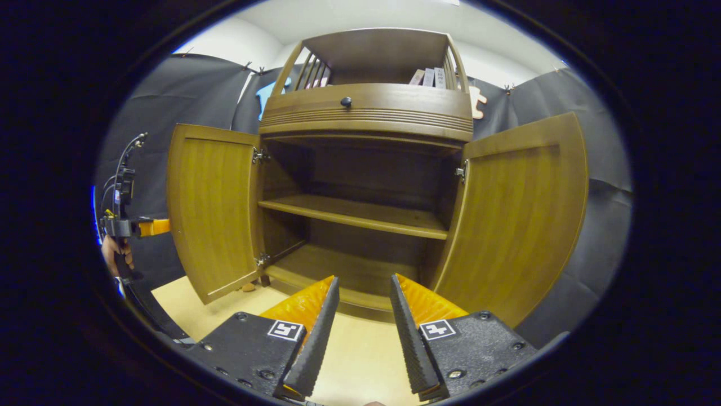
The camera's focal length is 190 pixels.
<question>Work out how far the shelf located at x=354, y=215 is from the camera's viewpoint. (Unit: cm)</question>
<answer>45.3</answer>
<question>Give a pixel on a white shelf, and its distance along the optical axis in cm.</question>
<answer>not in frame</answer>
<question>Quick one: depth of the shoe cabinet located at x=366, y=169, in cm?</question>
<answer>65.3</answer>
